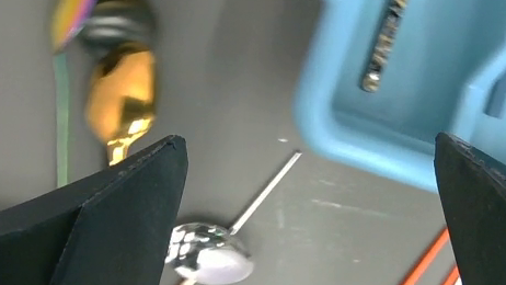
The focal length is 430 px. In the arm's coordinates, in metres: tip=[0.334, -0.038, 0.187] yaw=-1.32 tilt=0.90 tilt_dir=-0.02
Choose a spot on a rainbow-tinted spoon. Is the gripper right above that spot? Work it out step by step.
Rainbow-tinted spoon: pixel (77, 0)
Where the gripper would land: (236, 112)
Gap right in the image ≈ -0.099 m
Gap up in the image ≈ 0.071 m
Image right, in the arm's axes = (cos(yaw), sin(yaw)) = (cos(-1.32), sin(-1.32)) = (0.248, -0.969)
Image up, in the arm's axes = (-sin(yaw), cos(yaw)) = (0.969, 0.248)
Move = gap right × image right + gap up × image up = -0.099 × (0.248, -0.969) + 0.071 × (0.969, 0.248) = (0.044, 0.114) m
Goal = tip + move = (0.334, -0.038) + (0.044, 0.114) = (0.378, 0.076) m
Distance to move = √(0.044² + 0.114²) = 0.122 m
Lined up (within 0.02 m)? 0.122 ≥ 0.02, so no
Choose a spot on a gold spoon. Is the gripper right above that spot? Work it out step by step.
Gold spoon: pixel (121, 107)
Where the gripper would land: (236, 112)
Gap right in the image ≈ -0.077 m
Gap up in the image ≈ 0.005 m
Image right, in the arm's axes = (cos(yaw), sin(yaw)) = (cos(-1.32), sin(-1.32)) = (0.248, -0.969)
Image up, in the arm's axes = (-sin(yaw), cos(yaw)) = (0.969, 0.248)
Move = gap right × image right + gap up × image up = -0.077 × (0.248, -0.969) + 0.005 × (0.969, 0.248) = (-0.014, 0.076) m
Goal = tip + move = (0.334, -0.038) + (-0.014, 0.076) = (0.320, 0.038) m
Distance to move = √((-0.014)² + 0.076²) = 0.077 m
Lined up (within 0.02 m)? 0.077 ≥ 0.02, so no
